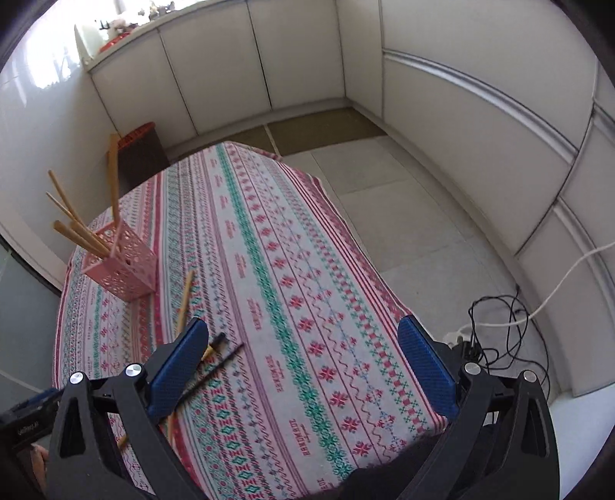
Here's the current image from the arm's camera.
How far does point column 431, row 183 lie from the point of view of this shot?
Around 28.2 inches.

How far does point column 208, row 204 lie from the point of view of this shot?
Around 15.3 inches.

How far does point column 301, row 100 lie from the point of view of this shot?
Around 41.5 inches.

